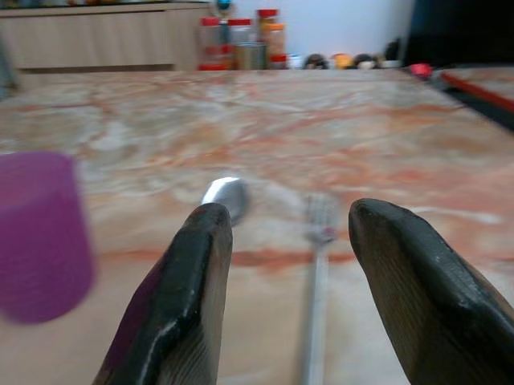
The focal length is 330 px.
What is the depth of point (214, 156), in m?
0.40
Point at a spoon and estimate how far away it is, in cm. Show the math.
Pixel: (227, 192)
Edge pixels: (210, 184), (246, 209)
Size in pixels = √((246 − 210)² + (209 − 184)²) = 44 px
True size ≈ 3.8 cm
Distance from the camera = focal length × true size / size in pixels = 330 × 3.8 / 44 = 28.5 cm
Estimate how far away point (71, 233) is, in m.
0.18
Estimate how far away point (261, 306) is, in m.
0.20
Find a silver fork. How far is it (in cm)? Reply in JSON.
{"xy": [322, 208], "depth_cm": 29.0}
